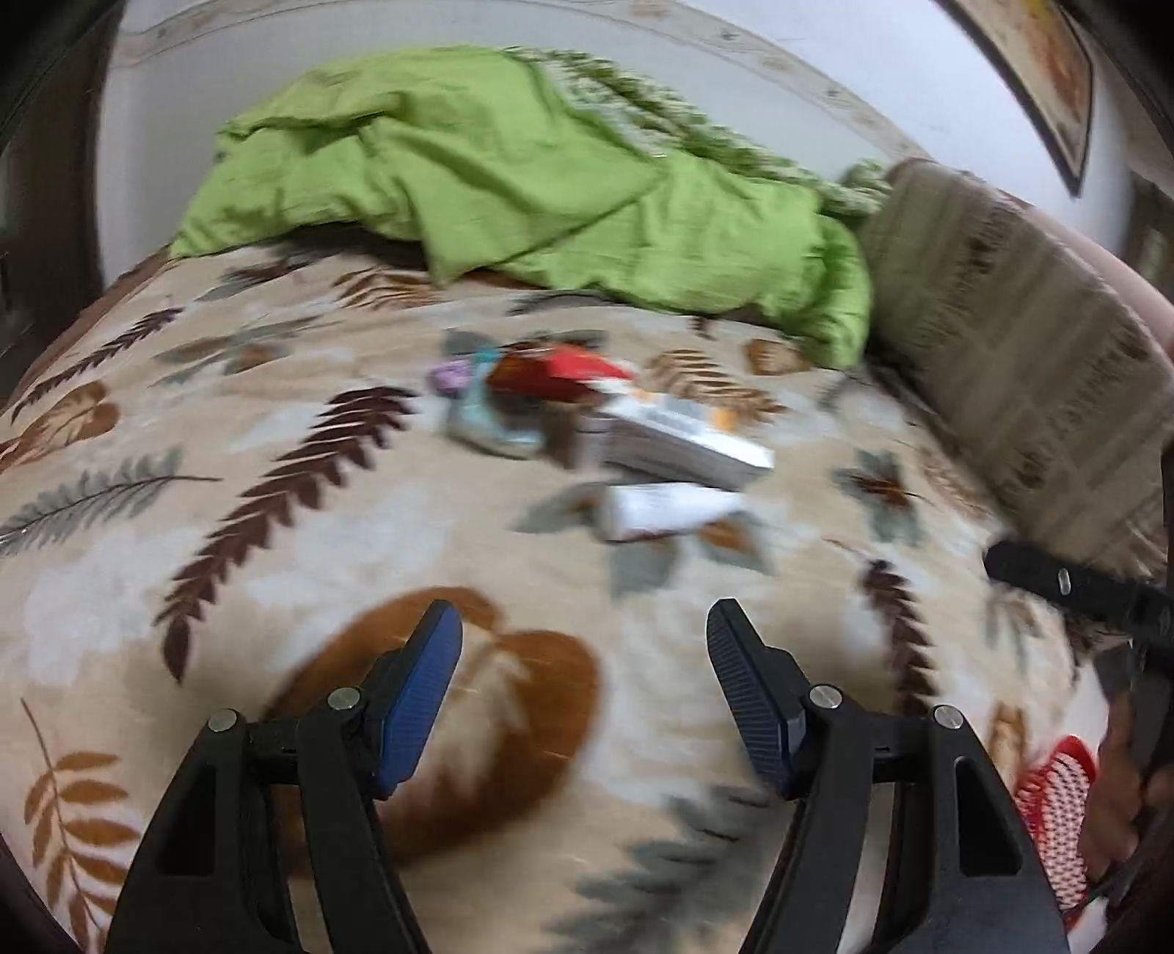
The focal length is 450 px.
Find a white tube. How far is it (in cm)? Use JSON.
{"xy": [633, 511], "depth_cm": 23.6}
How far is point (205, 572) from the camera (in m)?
0.157
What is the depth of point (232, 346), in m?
0.282
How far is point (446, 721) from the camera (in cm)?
15.1
